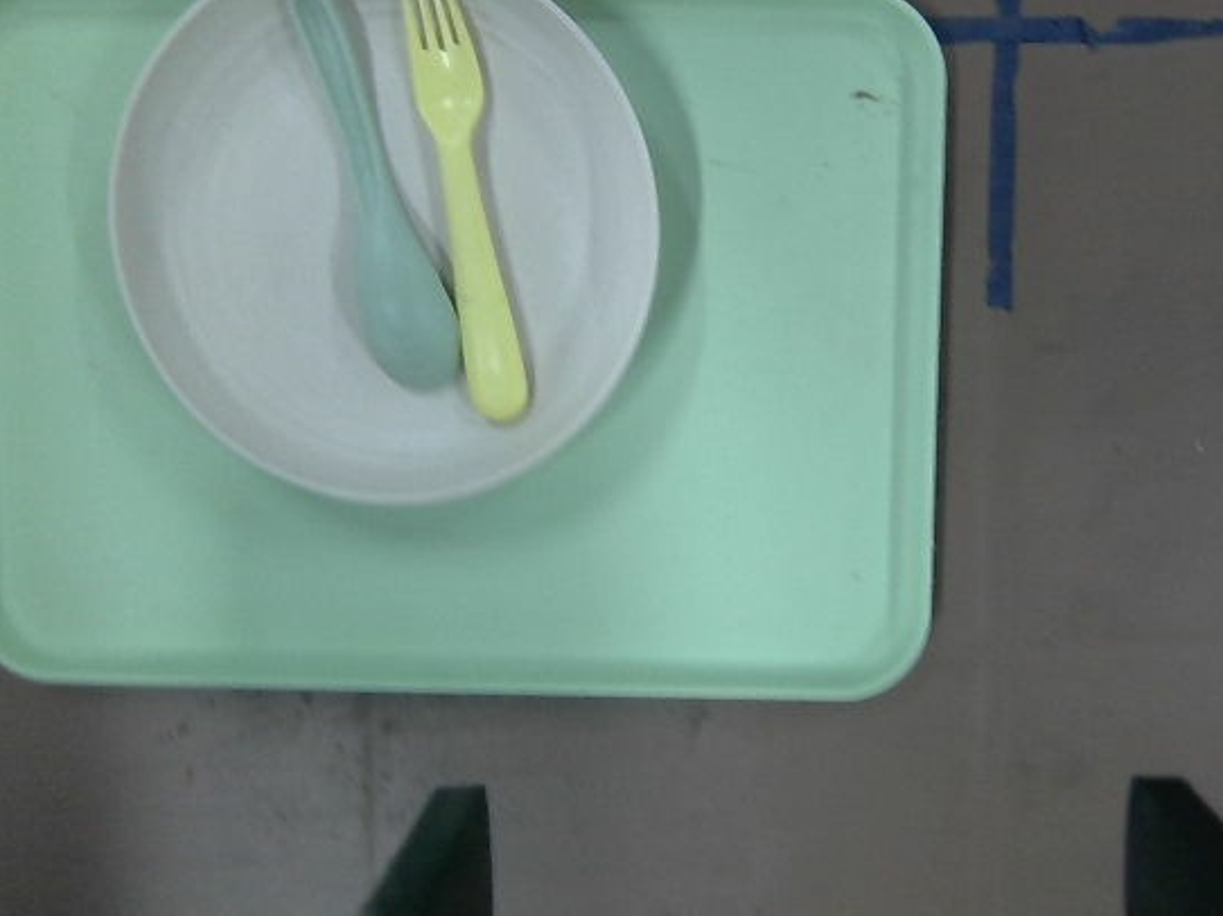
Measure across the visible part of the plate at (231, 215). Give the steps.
Physical span ≈ 19.5 cm
Opposite edges: (109, 218), (657, 218)
Apparent span = 657 - 109 = 548 px
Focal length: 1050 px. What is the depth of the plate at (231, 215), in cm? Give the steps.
Depth = focal length * physical span / apparent span = 1050 * 19.5 / 548 = 37.4 cm
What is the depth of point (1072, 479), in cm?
40.8
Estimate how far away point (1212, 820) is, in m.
0.130
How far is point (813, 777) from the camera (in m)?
0.419
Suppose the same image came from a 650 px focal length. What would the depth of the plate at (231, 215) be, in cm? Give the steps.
Depth = focal length * physical span / apparent span = 650 * 19.5 / 548 = 23.1 cm
